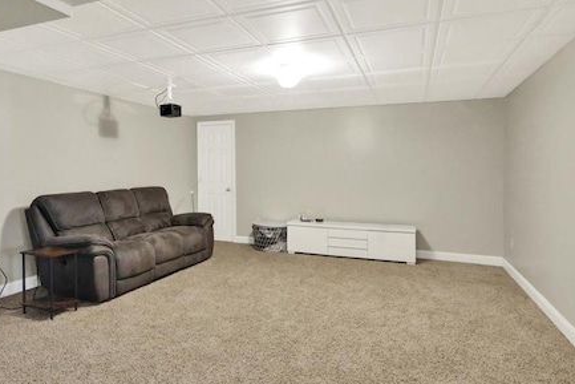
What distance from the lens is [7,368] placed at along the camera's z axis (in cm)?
239

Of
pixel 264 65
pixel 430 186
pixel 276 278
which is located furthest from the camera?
pixel 430 186

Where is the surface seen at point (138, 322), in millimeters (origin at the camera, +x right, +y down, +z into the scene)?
(-1292, 1120, 3222)

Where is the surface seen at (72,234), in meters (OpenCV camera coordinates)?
(-2.35, 0.46, 4.00)

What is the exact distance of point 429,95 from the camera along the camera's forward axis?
17.2 ft

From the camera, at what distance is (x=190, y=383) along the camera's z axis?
2307 millimetres

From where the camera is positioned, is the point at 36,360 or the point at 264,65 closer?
the point at 36,360

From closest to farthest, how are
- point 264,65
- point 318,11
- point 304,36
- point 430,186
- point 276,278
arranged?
point 318,11 < point 304,36 < point 264,65 < point 276,278 < point 430,186

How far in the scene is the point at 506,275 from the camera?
4.94m

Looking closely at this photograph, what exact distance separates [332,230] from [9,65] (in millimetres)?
4465

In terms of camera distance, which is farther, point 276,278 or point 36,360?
point 276,278

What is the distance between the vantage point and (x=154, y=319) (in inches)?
130

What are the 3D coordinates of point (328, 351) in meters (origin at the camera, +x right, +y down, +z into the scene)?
(0.28, 1.14, 2.79)

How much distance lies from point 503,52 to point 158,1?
9.35 feet

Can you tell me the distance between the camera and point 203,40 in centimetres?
291

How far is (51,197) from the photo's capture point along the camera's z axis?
3945mm

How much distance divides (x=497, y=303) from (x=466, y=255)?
1.83 meters

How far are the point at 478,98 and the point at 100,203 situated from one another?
5.24 m

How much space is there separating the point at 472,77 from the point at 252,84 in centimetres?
240

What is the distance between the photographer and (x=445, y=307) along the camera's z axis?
12.4ft

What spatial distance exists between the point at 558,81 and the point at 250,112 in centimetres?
435

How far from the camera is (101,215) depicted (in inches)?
179

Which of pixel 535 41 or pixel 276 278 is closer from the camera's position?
pixel 535 41
